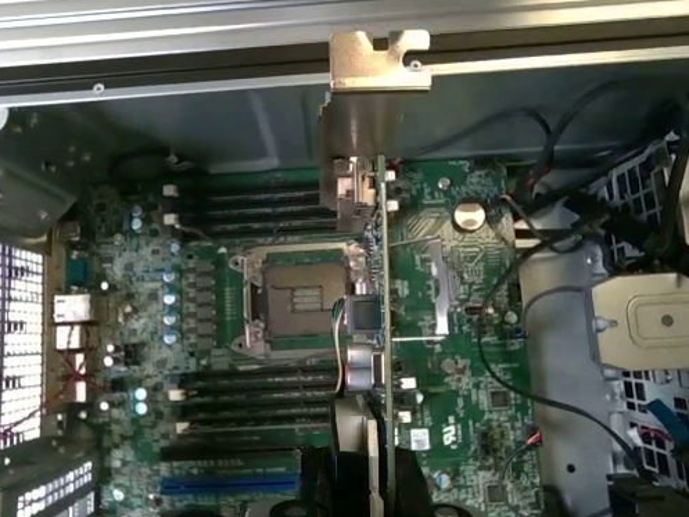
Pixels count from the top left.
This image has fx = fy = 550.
the spot at pixel (329,304) camera range: 367 millimetres
distance the spot at pixel (329,304) to the spot at pixel (625,149): 215 millimetres
the spot at pixel (147,149) range from camera: 323 millimetres
distance from camera to the spot at pixel (465,101): 277 millimetres
camera-to-spot at pixel (625,149) distance: 359 millimetres
